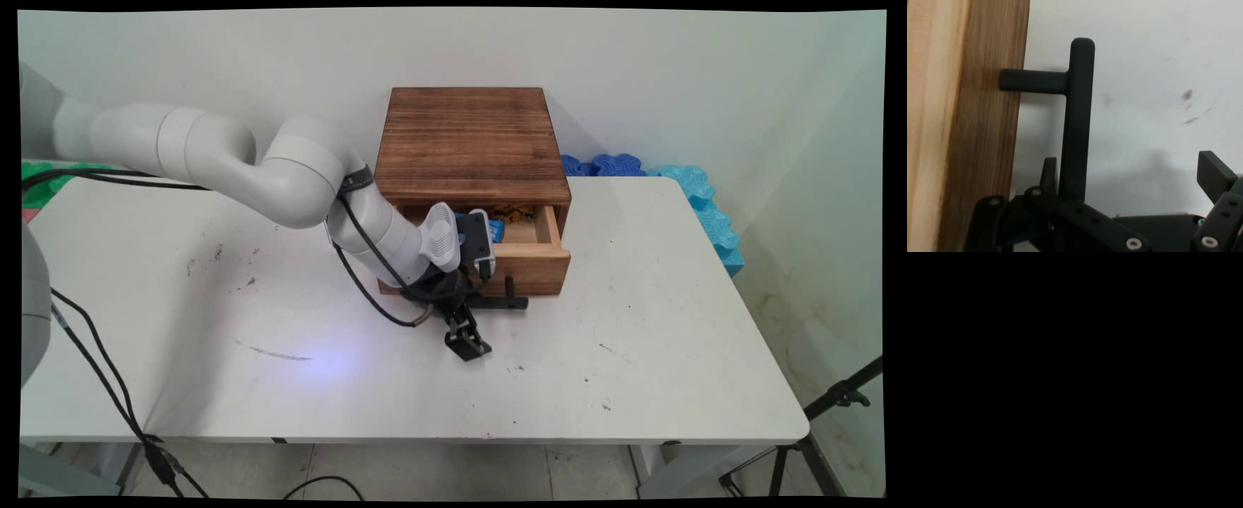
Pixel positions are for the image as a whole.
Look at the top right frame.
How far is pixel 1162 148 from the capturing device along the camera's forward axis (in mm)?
235

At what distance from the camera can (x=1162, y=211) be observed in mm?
231

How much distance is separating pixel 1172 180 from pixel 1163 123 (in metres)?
0.04

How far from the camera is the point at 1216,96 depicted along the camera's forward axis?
0.24 meters

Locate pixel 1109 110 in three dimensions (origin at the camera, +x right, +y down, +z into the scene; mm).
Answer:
(26, -11, 238)

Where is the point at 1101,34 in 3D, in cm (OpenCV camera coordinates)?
(2.0, -7.1, 24.5)

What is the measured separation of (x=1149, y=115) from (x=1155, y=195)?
5.9 centimetres

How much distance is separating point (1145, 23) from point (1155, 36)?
0.01m

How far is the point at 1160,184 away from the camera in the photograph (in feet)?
0.76

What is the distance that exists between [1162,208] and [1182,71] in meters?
0.10

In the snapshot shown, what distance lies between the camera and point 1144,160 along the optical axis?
234 mm

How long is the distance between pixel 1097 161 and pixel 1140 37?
100mm

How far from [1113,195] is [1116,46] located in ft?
0.37

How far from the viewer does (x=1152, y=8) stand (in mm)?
247

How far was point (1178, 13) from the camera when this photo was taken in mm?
247

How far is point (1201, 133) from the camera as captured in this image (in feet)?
0.77

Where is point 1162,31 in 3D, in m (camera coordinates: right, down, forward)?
(0.066, -0.072, 0.245)

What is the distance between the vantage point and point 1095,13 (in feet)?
0.81
